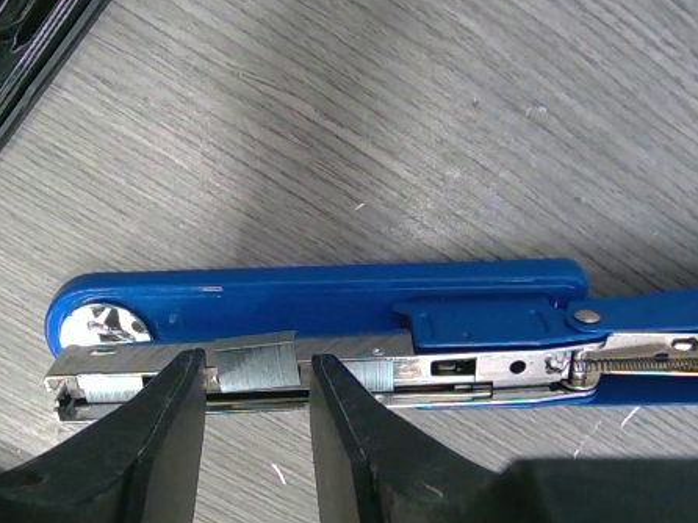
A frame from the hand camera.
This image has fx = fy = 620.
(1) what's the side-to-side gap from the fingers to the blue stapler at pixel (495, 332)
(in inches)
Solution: 2.3in right
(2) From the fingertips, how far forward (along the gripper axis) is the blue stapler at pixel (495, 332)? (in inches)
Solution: 0.2in
